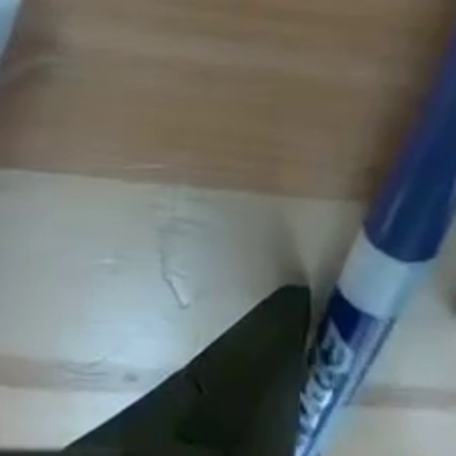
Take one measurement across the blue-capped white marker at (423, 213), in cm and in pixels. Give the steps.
True size ≈ 1.1 cm
Edge pixels: (379, 192), (450, 226)
Size in the image = √((450 - 379)² + (226 - 192)²) = 79 px
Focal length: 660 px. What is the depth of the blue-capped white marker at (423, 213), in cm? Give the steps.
Distance from the camera = focal length · true size / size in the image = 660 · 1.1 / 79 = 9.2 cm
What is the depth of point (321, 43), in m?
0.084
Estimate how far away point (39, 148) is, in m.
0.090
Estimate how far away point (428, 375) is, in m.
0.118
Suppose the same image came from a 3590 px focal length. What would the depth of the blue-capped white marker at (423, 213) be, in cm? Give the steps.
Distance from the camera = focal length · true size / size in the image = 3590 · 1.1 / 79 = 50.0 cm
